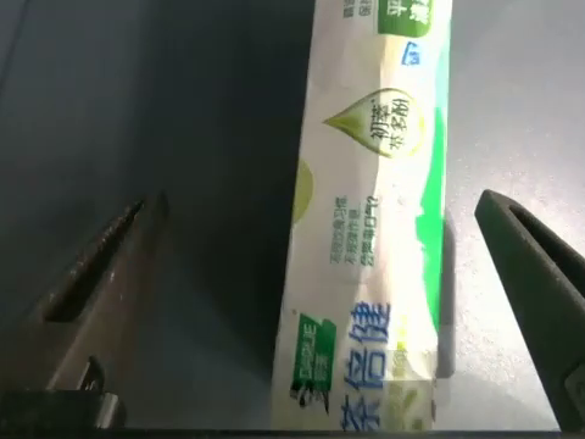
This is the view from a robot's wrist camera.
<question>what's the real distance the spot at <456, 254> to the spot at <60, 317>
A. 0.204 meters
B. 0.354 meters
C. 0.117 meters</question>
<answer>C. 0.117 meters</answer>
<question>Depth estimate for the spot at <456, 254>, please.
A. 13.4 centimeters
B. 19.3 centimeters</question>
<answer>A. 13.4 centimeters</answer>
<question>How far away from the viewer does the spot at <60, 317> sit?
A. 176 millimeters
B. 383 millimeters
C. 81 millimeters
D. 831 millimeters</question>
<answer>C. 81 millimeters</answer>
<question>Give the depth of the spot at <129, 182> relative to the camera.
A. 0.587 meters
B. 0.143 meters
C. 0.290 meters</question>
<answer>B. 0.143 meters</answer>
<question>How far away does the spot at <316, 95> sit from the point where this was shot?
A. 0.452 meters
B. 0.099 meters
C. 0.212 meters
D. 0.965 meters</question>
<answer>B. 0.099 meters</answer>
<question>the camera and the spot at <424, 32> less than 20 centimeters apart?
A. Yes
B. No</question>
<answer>A. Yes</answer>
